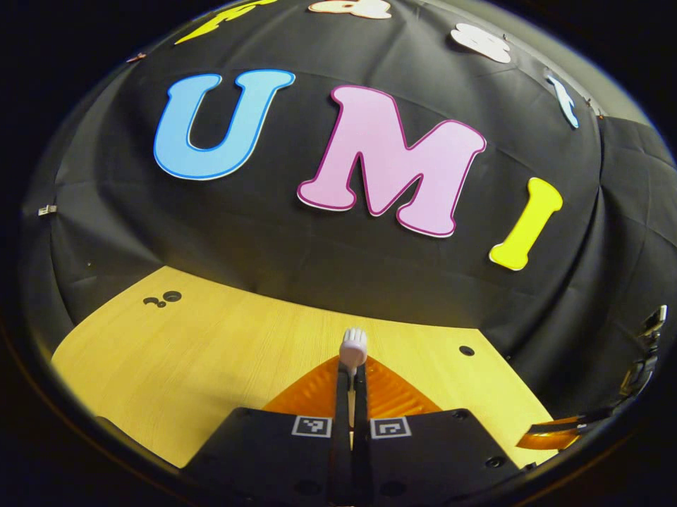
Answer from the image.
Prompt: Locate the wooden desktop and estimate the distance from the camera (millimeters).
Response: (201, 358), 325 millimeters

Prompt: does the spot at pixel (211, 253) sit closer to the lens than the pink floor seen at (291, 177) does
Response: no pink floor visible

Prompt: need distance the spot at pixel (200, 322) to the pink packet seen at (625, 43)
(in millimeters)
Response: pink packet not found

